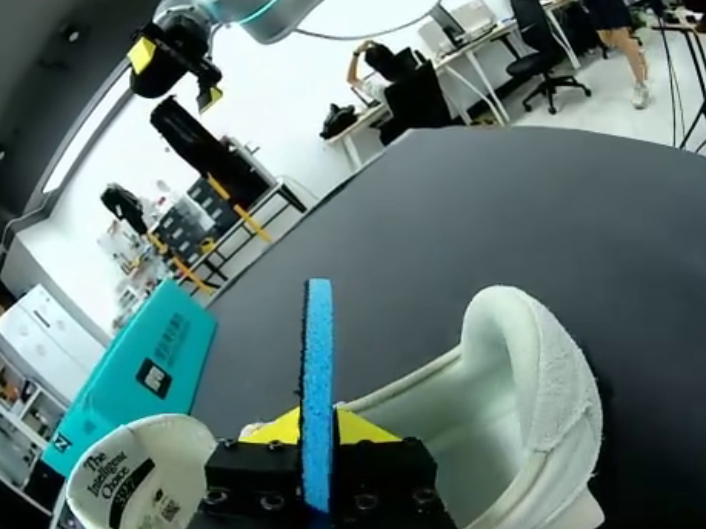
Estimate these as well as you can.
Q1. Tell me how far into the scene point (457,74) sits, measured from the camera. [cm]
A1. Point (457,74) sits about 247.0 cm away.

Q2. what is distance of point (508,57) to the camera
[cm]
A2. I'd estimate 280.6 cm.

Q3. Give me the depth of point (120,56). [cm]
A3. 194.4 cm, roughly.

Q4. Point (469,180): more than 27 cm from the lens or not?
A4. yes

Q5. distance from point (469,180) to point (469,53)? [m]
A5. Straight line: 2.777 m.

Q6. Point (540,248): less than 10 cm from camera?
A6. no

